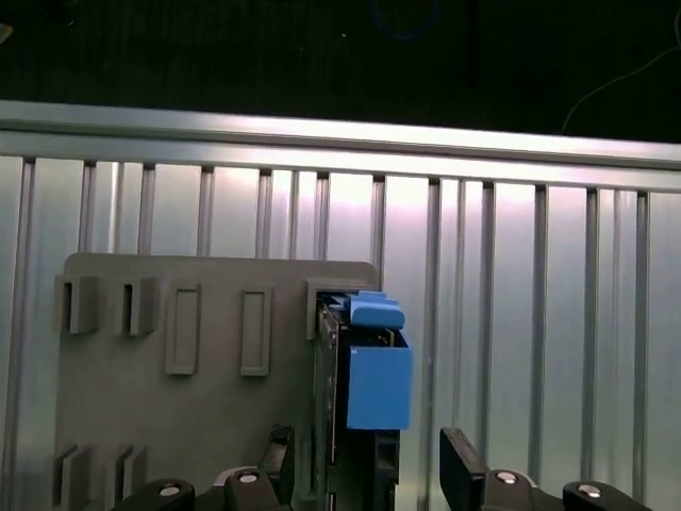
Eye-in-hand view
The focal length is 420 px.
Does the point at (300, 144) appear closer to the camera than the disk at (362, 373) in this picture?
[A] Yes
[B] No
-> B
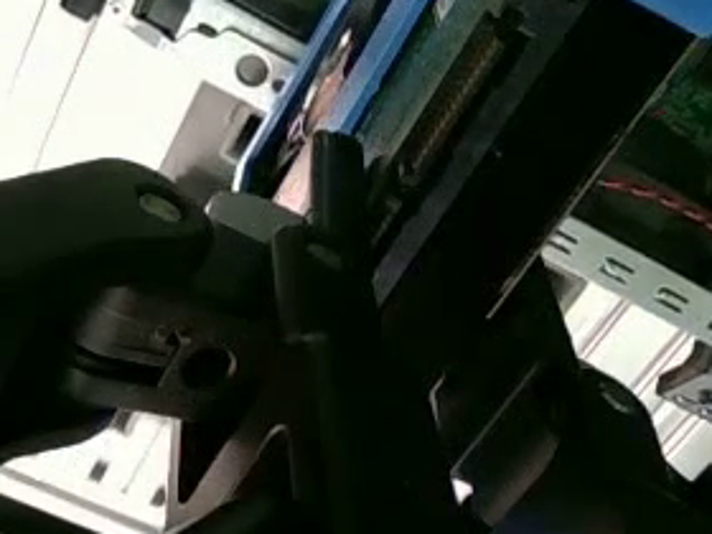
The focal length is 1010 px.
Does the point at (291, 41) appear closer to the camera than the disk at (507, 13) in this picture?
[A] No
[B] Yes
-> A
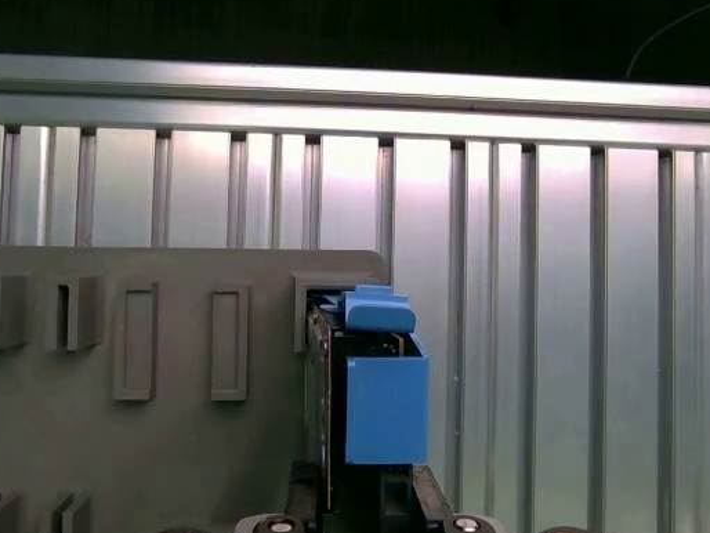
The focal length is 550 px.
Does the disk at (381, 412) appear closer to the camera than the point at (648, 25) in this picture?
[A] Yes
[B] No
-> A
